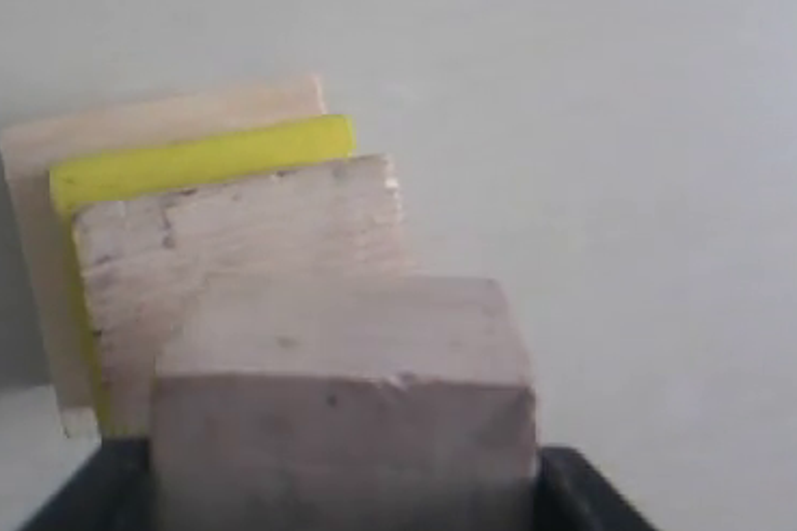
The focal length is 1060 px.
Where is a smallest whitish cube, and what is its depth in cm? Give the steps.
Position in the image: (346, 417)
Edges: (155, 484), (531, 501)
Apparent span = sqrt((531 - 155)^2 + (501 - 484)^2) = 376 px
Actual span: about 3.7 cm
Distance from the camera = focal length * actual span / apparent span = 1060 * 3.7 / 376 = 10.4 cm
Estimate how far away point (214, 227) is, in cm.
16.1
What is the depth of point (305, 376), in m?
0.104
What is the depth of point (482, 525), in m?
0.106
